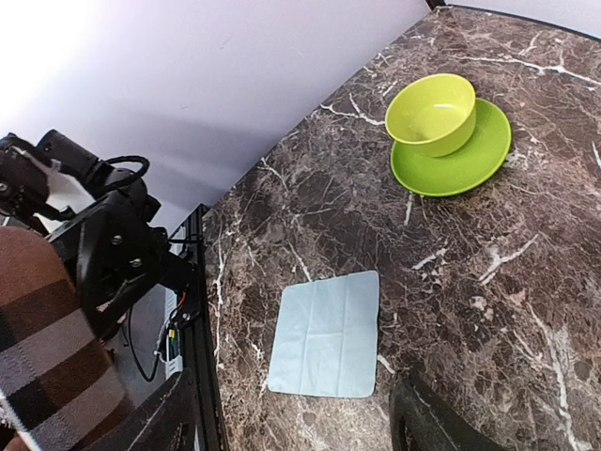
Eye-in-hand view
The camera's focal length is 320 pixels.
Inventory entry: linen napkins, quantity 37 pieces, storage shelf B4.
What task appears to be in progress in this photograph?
A robot appears to be arranging tableware and a cloth on a table.
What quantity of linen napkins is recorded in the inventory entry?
The recorded quantity is 37 pieces.
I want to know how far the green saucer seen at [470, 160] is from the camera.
0.311m
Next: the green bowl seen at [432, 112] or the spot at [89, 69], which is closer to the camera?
the green bowl seen at [432, 112]
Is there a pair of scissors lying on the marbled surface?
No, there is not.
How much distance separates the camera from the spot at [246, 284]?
0.473m
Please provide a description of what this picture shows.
A yellow-green bowl rests on a green plate beside a pale blue cloth on a dark, marbled surface, with black robotic equipment and a checked fabric visible at the left.
